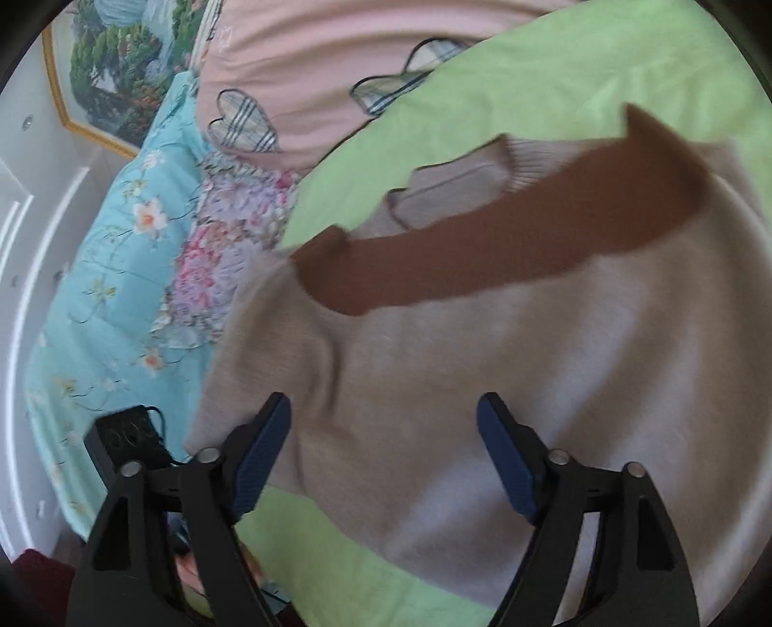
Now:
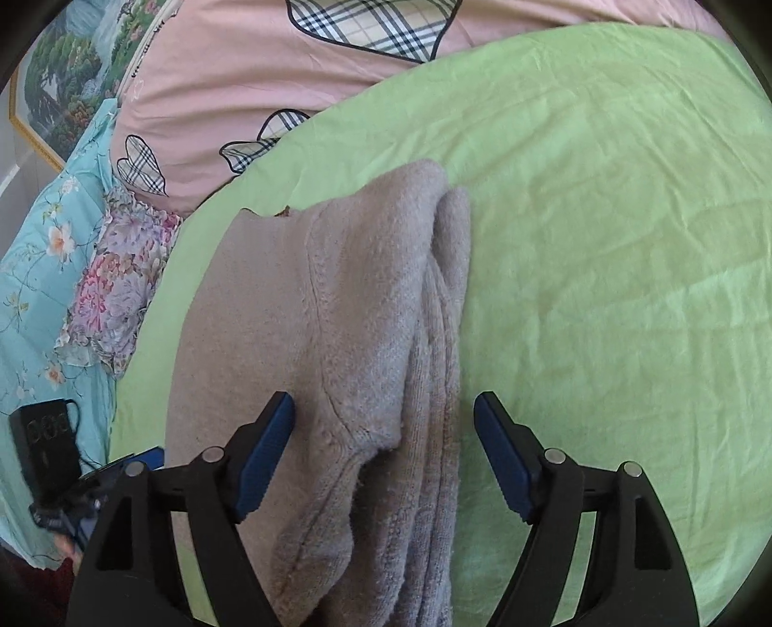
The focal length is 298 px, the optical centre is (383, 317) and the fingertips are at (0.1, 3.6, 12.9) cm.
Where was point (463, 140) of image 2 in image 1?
[700, 85]
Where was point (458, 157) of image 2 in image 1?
[704, 103]
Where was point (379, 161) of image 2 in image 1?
[609, 91]
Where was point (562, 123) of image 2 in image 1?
out of view
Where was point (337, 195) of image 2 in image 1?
[570, 123]
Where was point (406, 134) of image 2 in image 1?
[626, 67]
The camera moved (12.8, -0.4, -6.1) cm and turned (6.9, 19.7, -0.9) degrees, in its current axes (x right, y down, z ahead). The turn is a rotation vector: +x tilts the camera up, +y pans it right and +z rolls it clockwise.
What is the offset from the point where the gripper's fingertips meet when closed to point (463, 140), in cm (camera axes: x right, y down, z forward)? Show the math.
Match in image 1: (700, 85)
Lens distortion: too large to triangulate
Depth ~ 21.2 cm
Right of the camera ~ 6.7 cm
Down from the camera ~ -14.9 cm
Offset = (right, down, depth) - fingertips = (6.7, -14.9, 21.2) - (0.1, 3.6, 12.9) = (6.6, -18.5, 8.3) cm
If I closed now, would that point be between the fingertips? no
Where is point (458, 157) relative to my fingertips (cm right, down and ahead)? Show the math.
Match in image 1: (704, 103)
Lens distortion: too large to triangulate
Depth ~ 21.0 cm
Right of the camera ~ 6.1 cm
Down from the camera ~ -12.9 cm
Offset = (right, down, depth) - fingertips = (6.1, -12.9, 21.0) - (0.1, 3.6, 12.9) = (6.0, -16.5, 8.1) cm
If I closed now, would that point be between the fingertips? no
